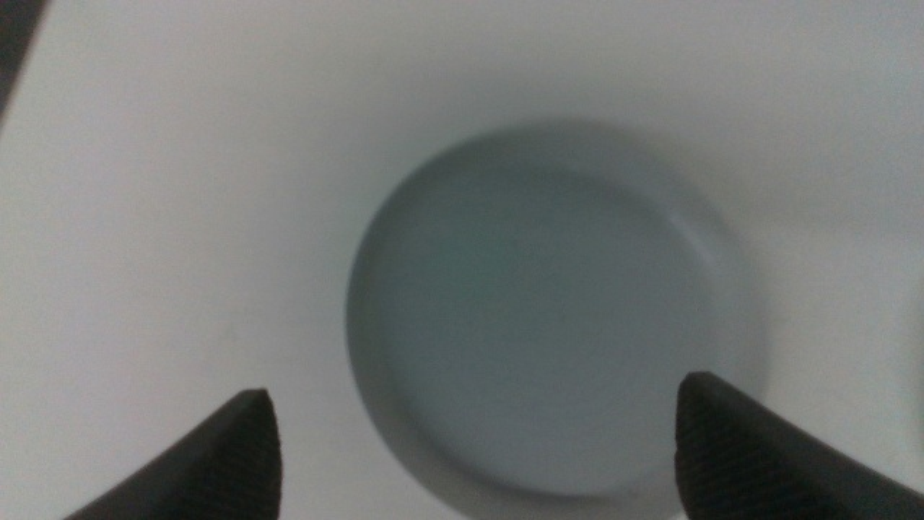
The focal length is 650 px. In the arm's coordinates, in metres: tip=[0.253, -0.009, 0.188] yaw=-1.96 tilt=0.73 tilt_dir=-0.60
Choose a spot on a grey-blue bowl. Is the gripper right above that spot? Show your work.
Grey-blue bowl: at (542, 312)
Spot straight below the gripper: (409, 467)
Gap right in the picture: about 0.061 m
Gap up in the picture: about 0.066 m
Picture right, in the arm's axes = (cos(yaw), sin(yaw)) = (cos(-1.96), sin(-1.96)) = (-0.379, -0.925)
Picture up, in the arm's axes = (-sin(yaw), cos(yaw)) = (0.925, -0.379)
Move = gap right * picture right + gap up * picture up = 0.061 * (-0.379, -0.925) + 0.066 * (0.925, -0.379) = (0.038, -0.081) m
Target = tip + move = (0.253, -0.009) + (0.038, -0.081) = (0.291, -0.090) m
Length of the move = sqrt(0.038^2 + (-0.081)^2) = 0.089 m
Lined up (within 0.02 m)? 0.089 >= 0.02, so no
